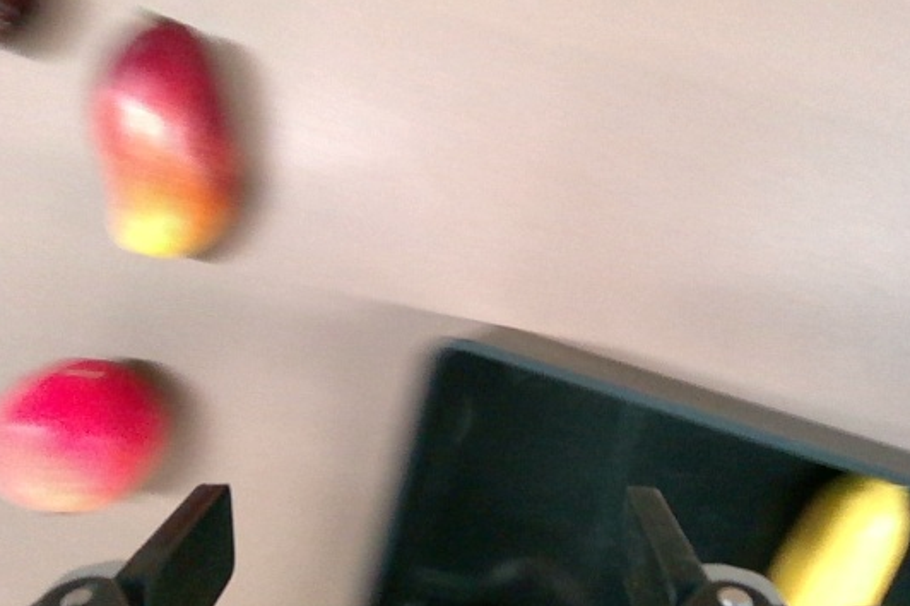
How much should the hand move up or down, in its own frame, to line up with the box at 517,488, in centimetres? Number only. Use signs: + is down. 7.1
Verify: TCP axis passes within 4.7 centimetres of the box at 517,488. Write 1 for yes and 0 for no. 0
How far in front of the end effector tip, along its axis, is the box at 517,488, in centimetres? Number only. 18.4
